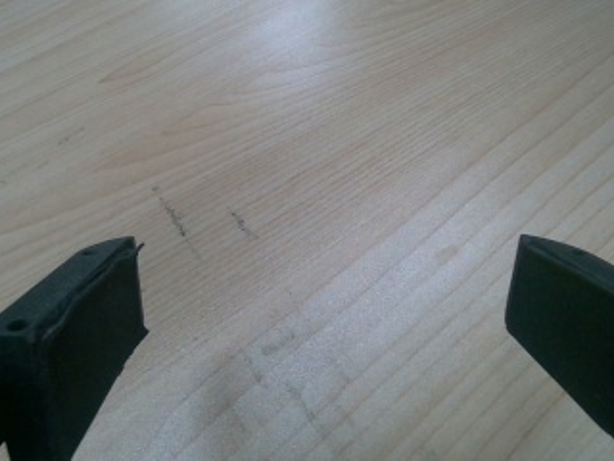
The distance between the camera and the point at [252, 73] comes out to 20.7 cm.
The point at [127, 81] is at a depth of 20.7 cm.
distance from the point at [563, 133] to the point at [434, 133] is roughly 5.4 cm
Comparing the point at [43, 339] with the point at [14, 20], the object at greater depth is the point at [14, 20].
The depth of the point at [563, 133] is 18.4 cm.
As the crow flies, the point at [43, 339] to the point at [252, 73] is 17.5 cm.
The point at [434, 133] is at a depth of 18.5 cm.
